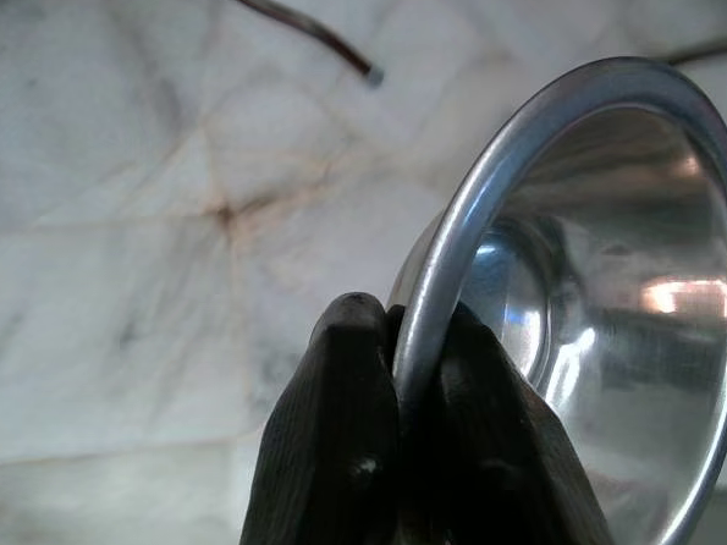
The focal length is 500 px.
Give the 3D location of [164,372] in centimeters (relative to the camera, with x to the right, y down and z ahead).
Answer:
(-27.2, 13.6, 67.9)

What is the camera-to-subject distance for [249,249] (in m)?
0.71

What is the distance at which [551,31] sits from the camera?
2.636 feet

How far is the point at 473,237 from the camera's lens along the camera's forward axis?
72 mm

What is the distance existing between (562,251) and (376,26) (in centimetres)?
76.2

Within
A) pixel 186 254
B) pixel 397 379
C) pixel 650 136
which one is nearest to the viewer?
pixel 397 379

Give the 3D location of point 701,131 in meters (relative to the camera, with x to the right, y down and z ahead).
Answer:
(0.075, -0.031, 0.111)

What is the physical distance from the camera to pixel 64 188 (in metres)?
0.77

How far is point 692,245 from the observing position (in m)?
0.14

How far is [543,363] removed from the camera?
15.8cm

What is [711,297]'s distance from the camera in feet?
0.47

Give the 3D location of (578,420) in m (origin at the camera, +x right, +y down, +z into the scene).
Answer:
(0.067, 0.046, 0.155)

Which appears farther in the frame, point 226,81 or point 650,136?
point 226,81

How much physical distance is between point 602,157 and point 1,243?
2.869 feet

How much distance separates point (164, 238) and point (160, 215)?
0.04 m

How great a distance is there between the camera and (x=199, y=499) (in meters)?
0.65

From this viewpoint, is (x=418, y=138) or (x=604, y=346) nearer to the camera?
(x=604, y=346)

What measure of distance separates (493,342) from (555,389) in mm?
101

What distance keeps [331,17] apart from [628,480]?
0.82m

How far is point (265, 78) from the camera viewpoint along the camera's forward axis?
2.565 ft

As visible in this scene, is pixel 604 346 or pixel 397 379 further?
pixel 604 346

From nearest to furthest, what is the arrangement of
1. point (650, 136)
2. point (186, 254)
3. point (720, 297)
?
point (650, 136) → point (720, 297) → point (186, 254)

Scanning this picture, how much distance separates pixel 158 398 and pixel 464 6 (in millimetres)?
760
